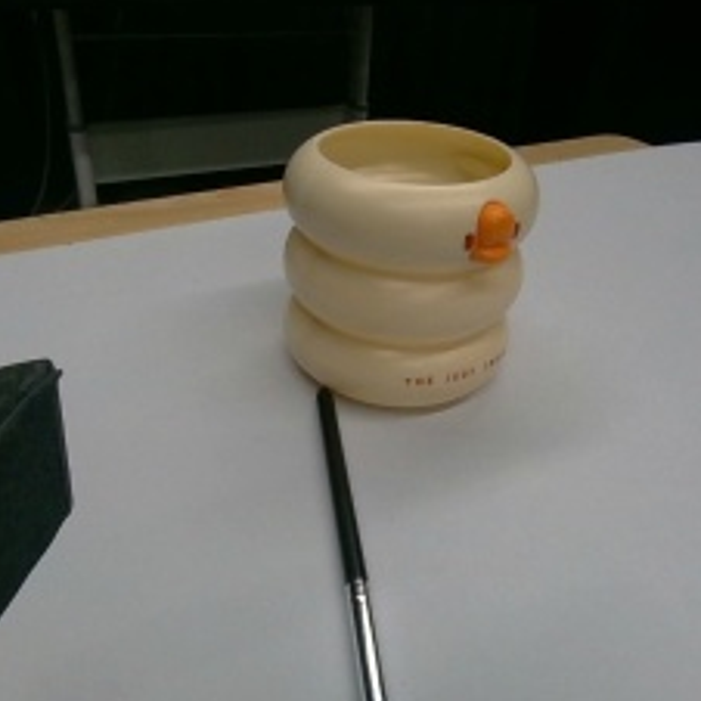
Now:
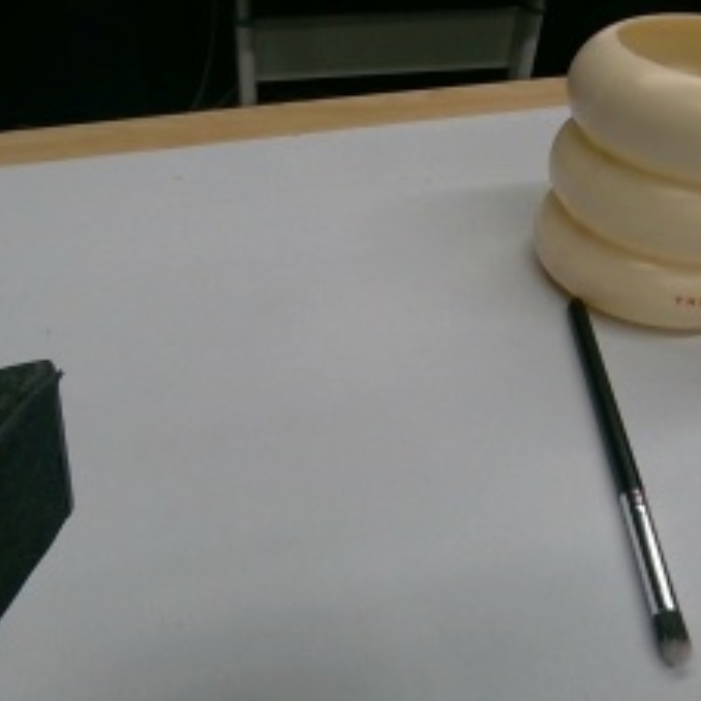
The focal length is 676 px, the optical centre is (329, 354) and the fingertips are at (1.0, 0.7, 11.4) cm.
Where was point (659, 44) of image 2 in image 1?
[355, 152]
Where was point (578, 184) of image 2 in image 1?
[307, 282]
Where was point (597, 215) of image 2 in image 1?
[327, 309]
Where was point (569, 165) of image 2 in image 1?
[297, 265]
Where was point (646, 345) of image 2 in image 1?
[389, 426]
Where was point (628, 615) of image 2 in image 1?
out of view
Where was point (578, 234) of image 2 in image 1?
[314, 327]
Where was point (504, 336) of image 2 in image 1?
[251, 433]
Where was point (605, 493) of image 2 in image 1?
[333, 584]
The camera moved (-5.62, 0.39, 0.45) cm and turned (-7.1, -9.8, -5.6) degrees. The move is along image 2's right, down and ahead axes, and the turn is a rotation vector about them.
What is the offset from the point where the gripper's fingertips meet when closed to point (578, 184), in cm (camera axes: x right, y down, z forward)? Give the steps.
Same point in image 1: (307, 282)
Lens distortion: small
With the camera's turn undone = (307, 282) rotated by (7.1, 9.8, 5.6) degrees = (436, 198)
Parallax in x = 436 - 578 = -142 px
Pixels from centre = 436 - 329 = 107 px
Depth = (focal length * move right - pixels from centre * move ahead) / parallax = (676 * (-5.62) - 107 * 0.45) / (-142) = (-3799.12 - 48.15) / (-142) = -3847.27 / (-142) = 27.1 cm
Right of the camera = (x - centre x) * depth / focal length = (578 - 329) * 27.1 / 676 = 10.0 cm
Down from the camera = (y - centre y) * depth / focal length = (184 - 354) * 27.1 / 676 = -6.8 cm
From the fingertips = (right, down, depth) - fingertips = (10.0, -6.8, 27.1) - (1.0, 0.7, 11.4) = (9.0, -7.5, 15.7) cm
Between the fingers? no
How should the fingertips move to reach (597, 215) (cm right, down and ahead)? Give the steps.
Same point in image 1: (327, 309)
Lens distortion: small
With the camera's turn undone = (327, 309) rotated by (7.1, 9.8, 5.6) degrees = (453, 228)
Parallax in x = 453 - 597 = -144 px
Pixels from centre = 453 - 329 = 124 px
Depth = (focal length * move right - pixels from centre * move ahead) / parallax = (676 * (-5.62) - 124 * 0.45) / (-144) = (-3799.12 - 55.8) / (-144) = -3854.92 / (-144) = 26.8 cm
Right of the camera = (x - centre x) * depth / focal length = (597 - 329) * 26.8 / 676 = 10.6 cm
Down from the camera = (y - centre y) * depth / focal length = (215 - 354) * 26.8 / 676 = -5.5 cm
From the fingertips = (right, down, depth) - fingertips = (10.6, -5.5, 26.8) - (1.0, 0.7, 11.4) = (9.6, -6.2, 15.4) cm
Between the fingers? no
